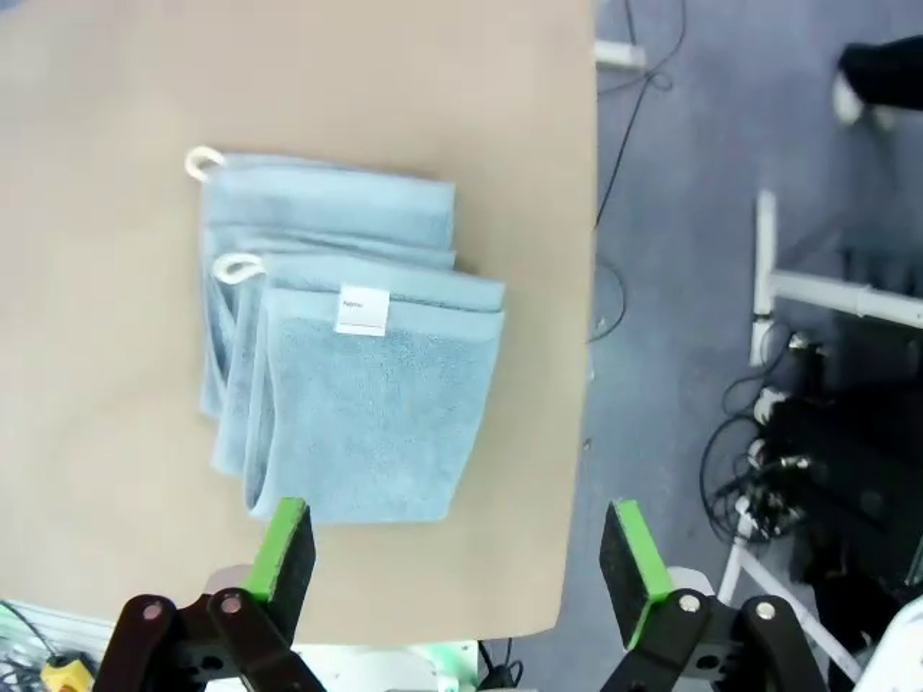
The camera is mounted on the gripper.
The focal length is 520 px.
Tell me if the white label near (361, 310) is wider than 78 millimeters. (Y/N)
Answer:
N
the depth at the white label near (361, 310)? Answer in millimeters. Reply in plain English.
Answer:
The camera is separated from the white label near (361, 310) by 343 millimeters.
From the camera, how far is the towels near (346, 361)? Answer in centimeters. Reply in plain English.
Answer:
The towels near (346, 361) has a depth from the camera of 34.8 centimeters.
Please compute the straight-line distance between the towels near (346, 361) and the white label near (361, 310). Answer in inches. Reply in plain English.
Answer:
The straight-line distance between the towels near (346, 361) and the white label near (361, 310) is 1.4 inches.
